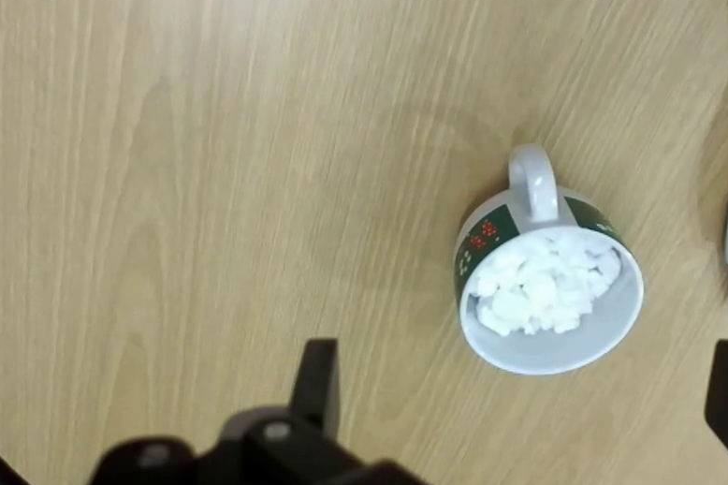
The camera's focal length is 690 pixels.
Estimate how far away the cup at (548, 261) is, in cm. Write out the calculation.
True span ≈ 12.1 cm
Edges: (466, 339), (601, 213)
Span in the image = √((601 − 466)² + (339 − 213)²) = 185 px
Distance from the camera = focal length × true span ÷ span in the image = 690 × 12.1 ÷ 185 = 45.1 cm
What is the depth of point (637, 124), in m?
0.473
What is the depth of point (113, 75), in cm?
43.9
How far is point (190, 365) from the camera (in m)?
0.578
